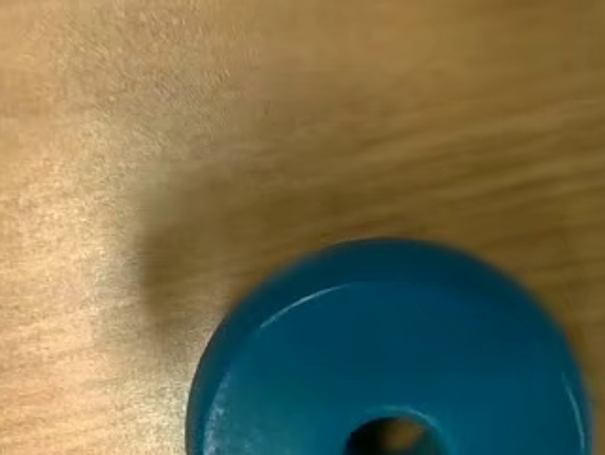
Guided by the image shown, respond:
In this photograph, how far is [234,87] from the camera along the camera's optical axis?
12.5cm

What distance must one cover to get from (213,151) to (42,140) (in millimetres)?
30

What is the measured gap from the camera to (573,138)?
123 mm

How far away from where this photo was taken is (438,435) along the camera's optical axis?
0.382 ft

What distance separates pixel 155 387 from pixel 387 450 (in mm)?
44

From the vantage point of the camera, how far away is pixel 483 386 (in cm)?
11.3

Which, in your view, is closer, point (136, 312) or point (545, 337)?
point (545, 337)

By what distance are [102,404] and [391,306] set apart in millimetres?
62

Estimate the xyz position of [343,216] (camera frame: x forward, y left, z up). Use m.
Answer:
(0.129, -0.007, 0.002)

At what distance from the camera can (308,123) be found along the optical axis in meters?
0.12

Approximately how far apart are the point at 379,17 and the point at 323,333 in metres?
0.05

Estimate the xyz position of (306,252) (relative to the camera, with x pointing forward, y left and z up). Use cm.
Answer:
(13.1, -0.1, -0.4)

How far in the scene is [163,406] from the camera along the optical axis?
0.14 metres

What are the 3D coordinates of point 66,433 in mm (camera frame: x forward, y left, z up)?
(142, 44, -39)

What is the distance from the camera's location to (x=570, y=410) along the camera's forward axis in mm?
114

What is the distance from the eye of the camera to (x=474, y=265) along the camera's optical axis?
117 mm

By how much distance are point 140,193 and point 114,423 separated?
44 millimetres

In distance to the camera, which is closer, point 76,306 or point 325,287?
point 325,287

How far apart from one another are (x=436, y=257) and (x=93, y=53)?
0.219 ft

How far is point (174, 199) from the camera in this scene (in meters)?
0.13
